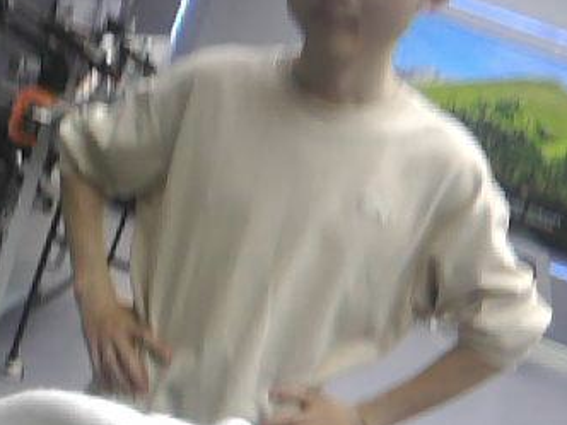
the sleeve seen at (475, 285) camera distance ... 103.4 cm
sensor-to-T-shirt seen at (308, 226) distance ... 100.9 cm
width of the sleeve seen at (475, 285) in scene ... 12.4 cm
